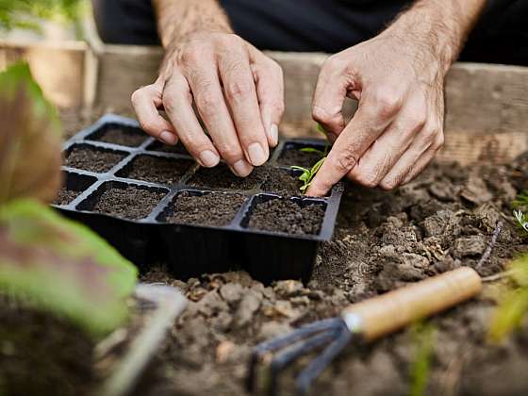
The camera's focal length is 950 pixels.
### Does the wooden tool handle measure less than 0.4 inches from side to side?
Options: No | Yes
No

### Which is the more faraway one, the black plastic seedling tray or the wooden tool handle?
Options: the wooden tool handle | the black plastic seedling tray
the black plastic seedling tray

